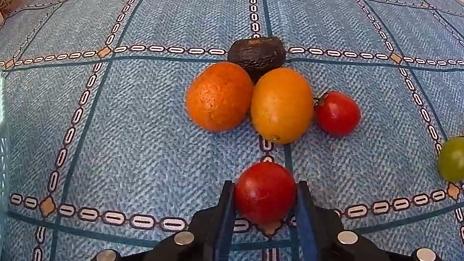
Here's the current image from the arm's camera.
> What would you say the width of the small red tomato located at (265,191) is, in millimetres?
27 millimetres
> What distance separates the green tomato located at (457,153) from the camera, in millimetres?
126 millimetres
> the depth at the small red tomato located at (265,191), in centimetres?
10.7 centimetres
